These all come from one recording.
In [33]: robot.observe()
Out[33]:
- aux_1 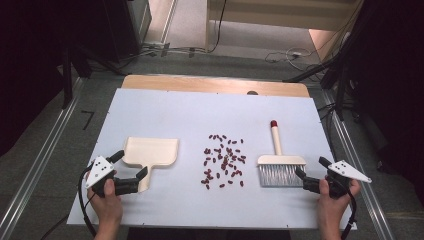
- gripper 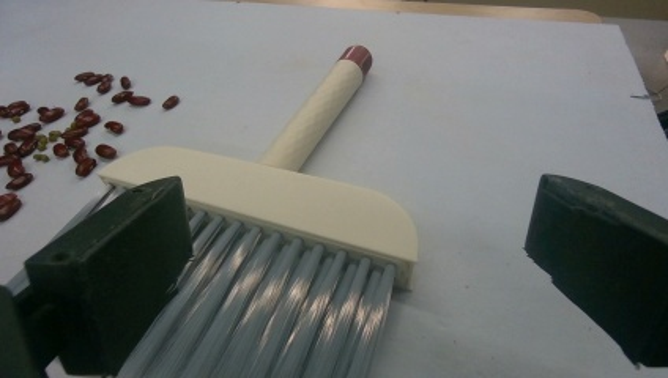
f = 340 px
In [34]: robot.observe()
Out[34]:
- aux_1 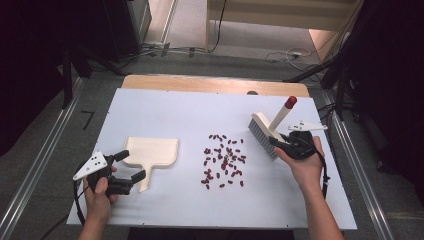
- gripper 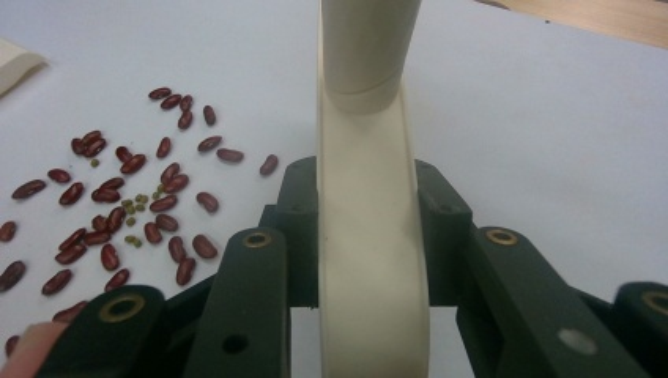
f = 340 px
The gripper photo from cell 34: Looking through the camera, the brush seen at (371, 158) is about 0.091 metres away.
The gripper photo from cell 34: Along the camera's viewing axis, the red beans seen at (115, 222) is 0.196 metres out.
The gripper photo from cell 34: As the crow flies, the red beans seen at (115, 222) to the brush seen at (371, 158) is 0.173 metres.
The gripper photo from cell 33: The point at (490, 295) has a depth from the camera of 0.134 metres.
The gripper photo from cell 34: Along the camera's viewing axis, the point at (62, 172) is 0.216 metres out.
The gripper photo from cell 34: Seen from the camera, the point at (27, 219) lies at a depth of 0.204 metres.
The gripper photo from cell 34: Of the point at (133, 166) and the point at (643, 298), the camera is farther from the point at (133, 166).
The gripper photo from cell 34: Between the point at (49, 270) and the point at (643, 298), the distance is 0.247 metres.
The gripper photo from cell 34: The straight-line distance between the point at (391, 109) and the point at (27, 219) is 0.231 metres.
